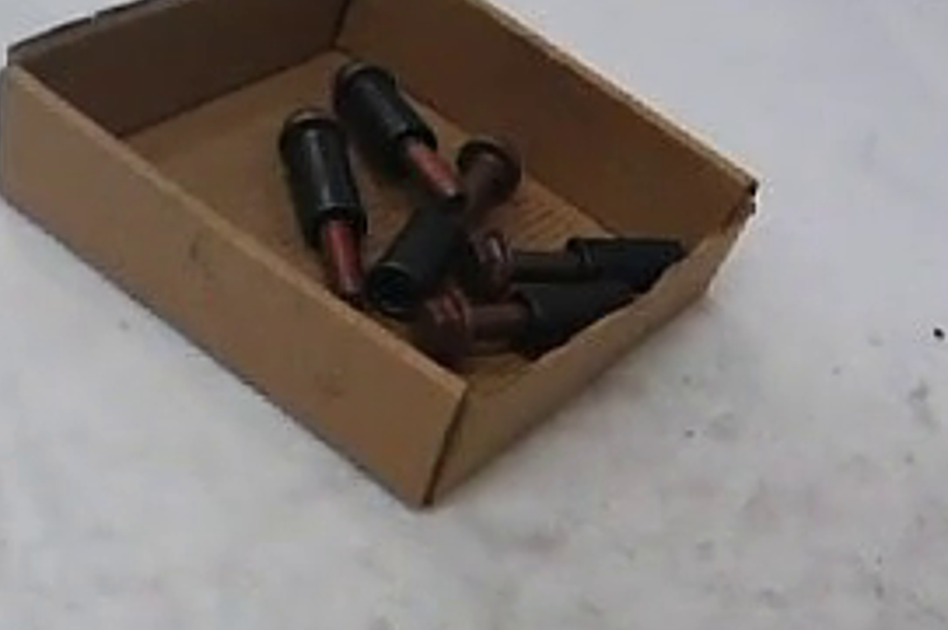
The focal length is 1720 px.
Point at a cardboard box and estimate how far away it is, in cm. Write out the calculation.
Location: (141, 117)
Opposite edges: (130, 3), (609, 362)
Size in pixels = √((609 − 130)² + (362 − 3)²) = 599 px
True size ≈ 16.2 cm
Depth = focal length × true size / size in pixels = 1720 × 16.2 / 599 = 46.5 cm
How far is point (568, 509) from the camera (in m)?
0.43
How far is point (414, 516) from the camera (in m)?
0.41
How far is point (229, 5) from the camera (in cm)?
49.4
